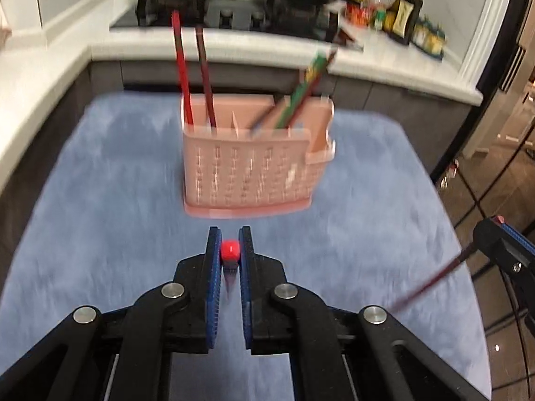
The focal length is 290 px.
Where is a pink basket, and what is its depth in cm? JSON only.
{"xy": [238, 171], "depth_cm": 32.9}
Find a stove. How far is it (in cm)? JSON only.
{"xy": [243, 10], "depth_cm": 89.4}
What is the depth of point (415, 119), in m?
0.839
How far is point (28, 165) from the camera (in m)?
0.430
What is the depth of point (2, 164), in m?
0.339
